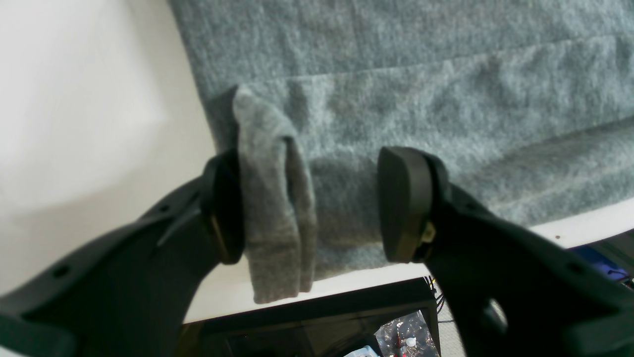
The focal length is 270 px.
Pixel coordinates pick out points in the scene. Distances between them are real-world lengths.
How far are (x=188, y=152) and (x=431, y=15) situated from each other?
5.48 inches

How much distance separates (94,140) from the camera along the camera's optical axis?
150 millimetres

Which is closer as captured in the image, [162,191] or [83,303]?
[83,303]

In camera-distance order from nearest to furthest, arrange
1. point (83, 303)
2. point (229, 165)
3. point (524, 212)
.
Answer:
1. point (83, 303)
2. point (229, 165)
3. point (524, 212)

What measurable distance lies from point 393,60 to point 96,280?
0.13 metres

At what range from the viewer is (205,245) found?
83 mm

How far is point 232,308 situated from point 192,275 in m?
0.11

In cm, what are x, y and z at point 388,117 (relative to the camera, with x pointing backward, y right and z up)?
(-12.1, 3.0, 2.9)

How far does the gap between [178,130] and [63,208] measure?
0.309 feet

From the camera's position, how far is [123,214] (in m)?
0.16

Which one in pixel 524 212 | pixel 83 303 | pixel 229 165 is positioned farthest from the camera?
pixel 524 212

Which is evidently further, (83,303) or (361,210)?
(361,210)

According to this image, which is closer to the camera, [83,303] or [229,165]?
[83,303]

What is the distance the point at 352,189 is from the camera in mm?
118

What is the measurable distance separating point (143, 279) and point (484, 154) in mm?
137

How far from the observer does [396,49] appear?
127 mm

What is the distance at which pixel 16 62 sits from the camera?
0.464 ft

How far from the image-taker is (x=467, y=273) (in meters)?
0.07

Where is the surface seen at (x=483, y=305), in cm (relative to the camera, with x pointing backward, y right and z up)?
(-7.1, 4.3, -3.3)

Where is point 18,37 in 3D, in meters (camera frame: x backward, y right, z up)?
(-0.137, -0.161, 0.076)

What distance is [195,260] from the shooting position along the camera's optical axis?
80 millimetres

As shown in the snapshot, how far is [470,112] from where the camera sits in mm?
127
